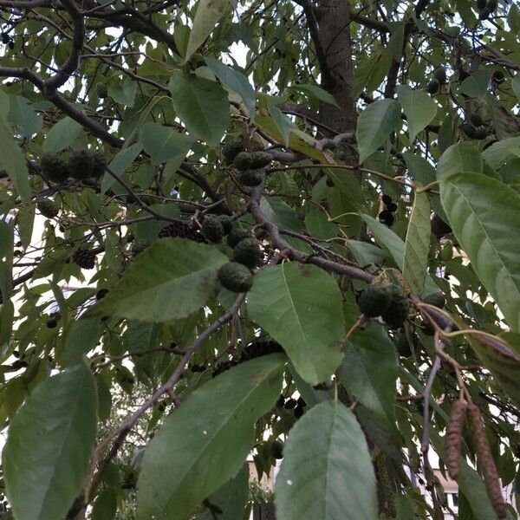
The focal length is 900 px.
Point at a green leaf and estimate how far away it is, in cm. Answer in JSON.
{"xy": [165, 282], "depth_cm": 48.5}
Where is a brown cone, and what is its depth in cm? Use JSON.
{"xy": [487, 461], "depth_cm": 41.6}
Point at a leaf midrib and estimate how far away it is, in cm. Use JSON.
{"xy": [62, 445], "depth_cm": 44.9}
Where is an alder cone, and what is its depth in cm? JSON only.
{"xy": [455, 437], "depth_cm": 42.1}
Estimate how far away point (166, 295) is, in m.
0.482
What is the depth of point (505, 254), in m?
0.533
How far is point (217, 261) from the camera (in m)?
0.510
